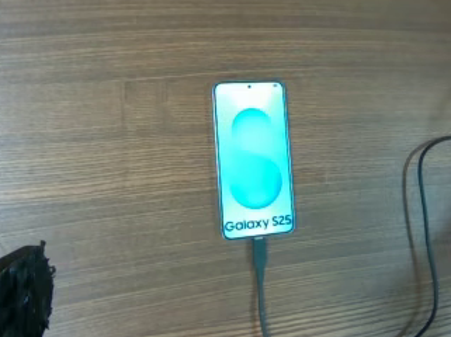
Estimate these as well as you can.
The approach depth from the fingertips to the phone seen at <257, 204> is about twenty-seven centimetres.
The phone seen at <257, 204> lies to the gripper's left.
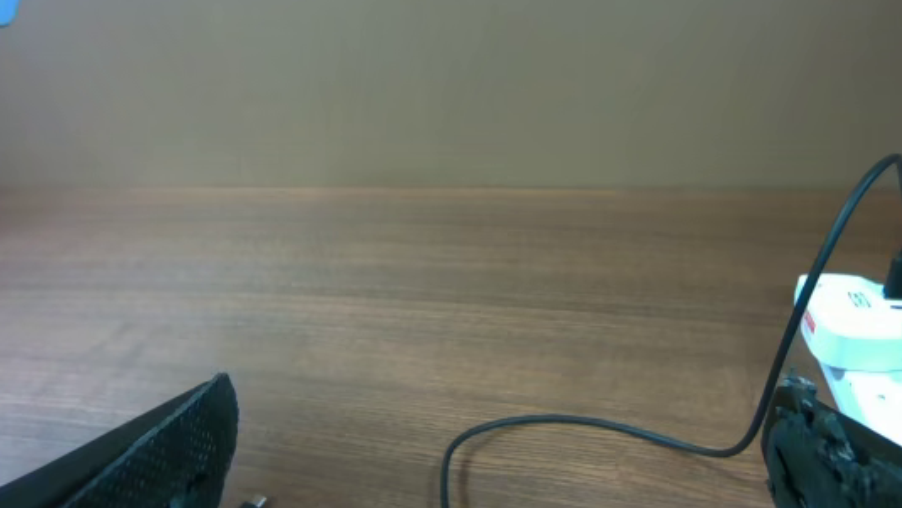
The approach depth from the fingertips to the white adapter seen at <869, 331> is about seventeen centimetres.
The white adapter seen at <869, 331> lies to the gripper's right.
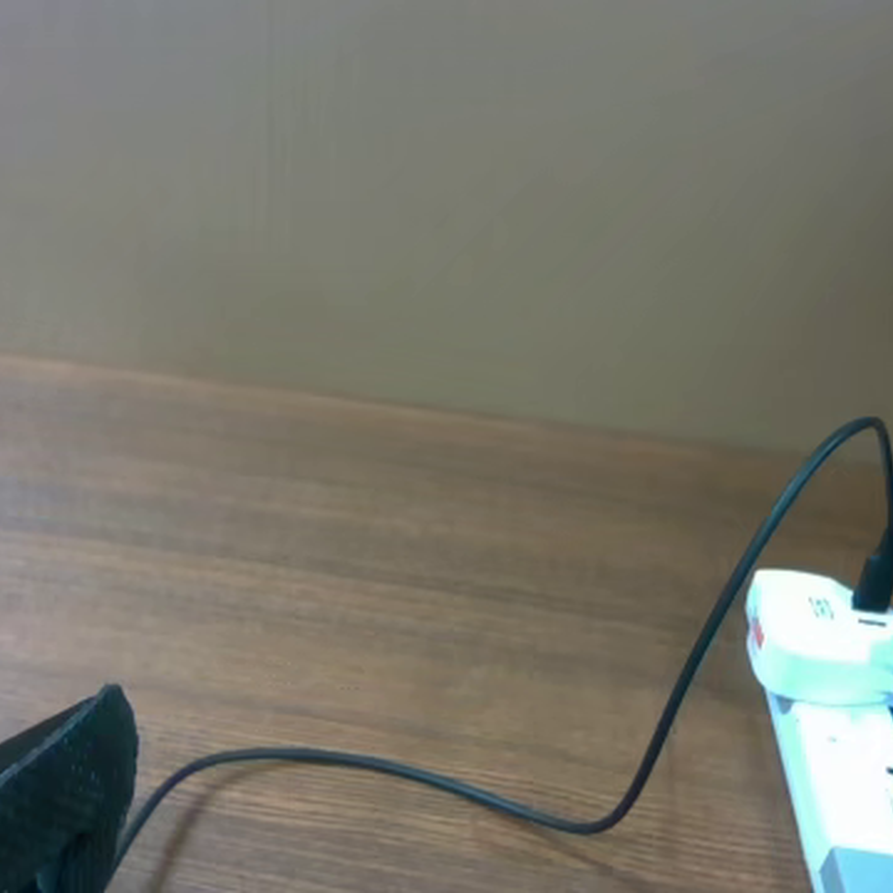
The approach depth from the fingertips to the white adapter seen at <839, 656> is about nineteen centimetres.
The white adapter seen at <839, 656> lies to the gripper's right.
